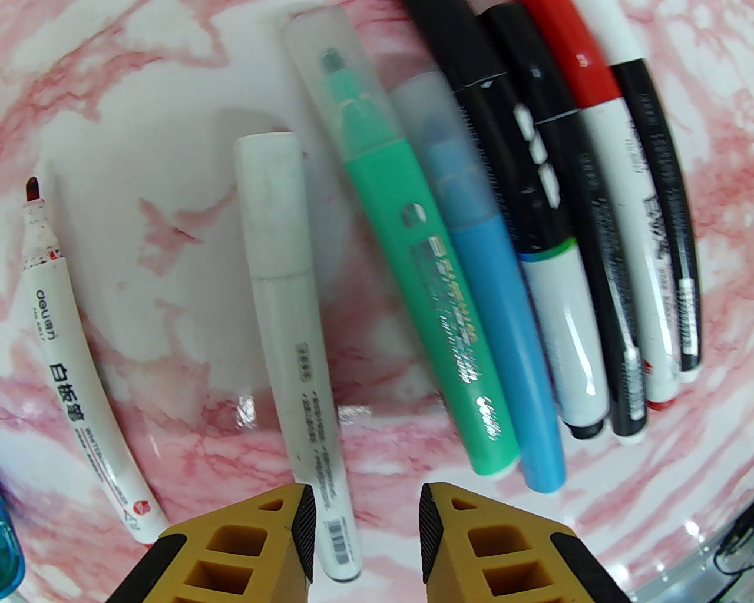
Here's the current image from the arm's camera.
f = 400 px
### If a cloth were dragged sideways across the view toward the right, which would be the final one it met, the white pen at (x=295, y=330) or the uncapped pen at (x=76, y=376)?
the white pen

### If this photo were rotated 180 degrees, which side of the uncapped pen at (x=76, y=376) would the white pen at (x=295, y=330) be on: right or left?
left

